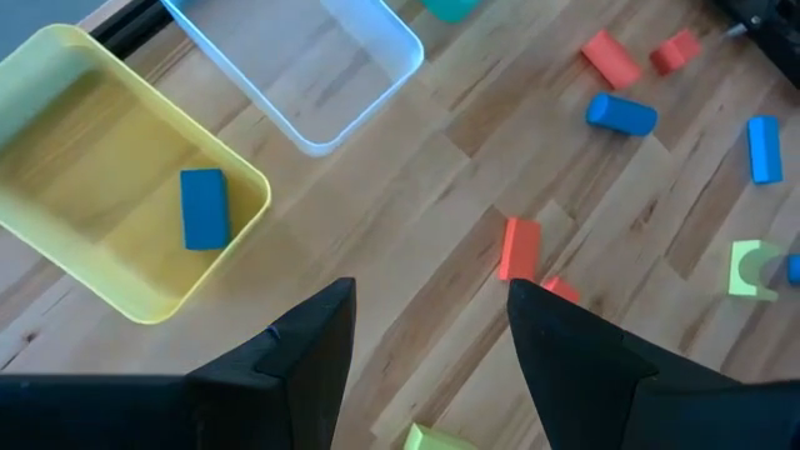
Would a move to the left bring the gripper in line with the yellow bin located at (75, 149)?
yes
How much more must the gripper move forward for its fingers to be level with the yellow bin located at (75, 149)?
22.1cm
